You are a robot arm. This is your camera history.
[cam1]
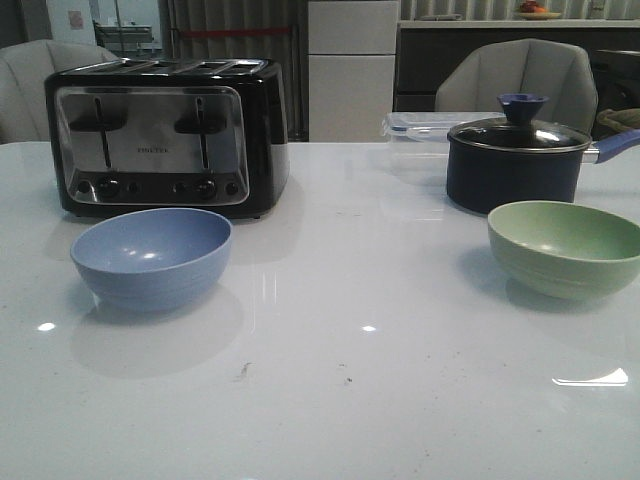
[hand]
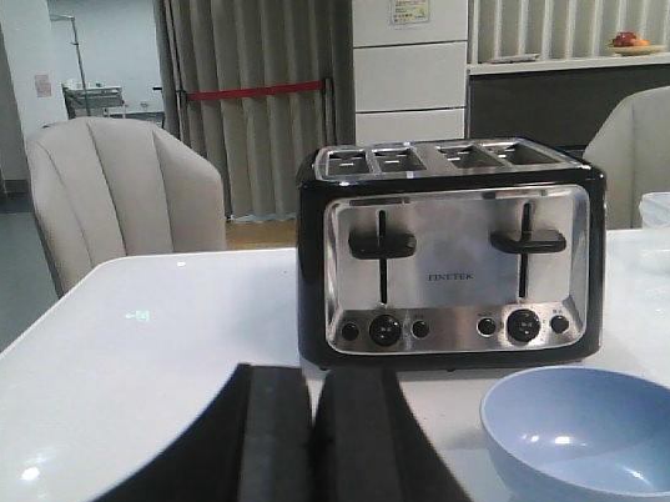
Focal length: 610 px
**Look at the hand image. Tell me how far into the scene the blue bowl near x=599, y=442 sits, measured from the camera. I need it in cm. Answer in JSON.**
{"answer_cm": 41.3}

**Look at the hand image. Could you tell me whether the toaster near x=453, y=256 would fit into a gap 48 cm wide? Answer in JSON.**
{"answer": true}

